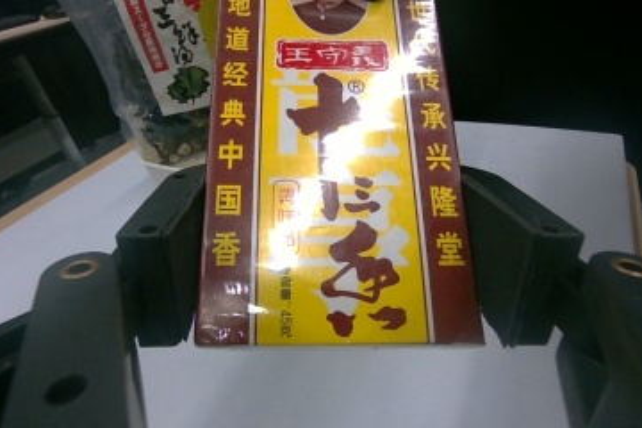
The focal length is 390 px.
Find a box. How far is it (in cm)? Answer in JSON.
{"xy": [337, 266], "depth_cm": 7.4}
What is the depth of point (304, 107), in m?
0.085
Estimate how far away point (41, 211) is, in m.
0.403
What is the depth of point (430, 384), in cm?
19.8
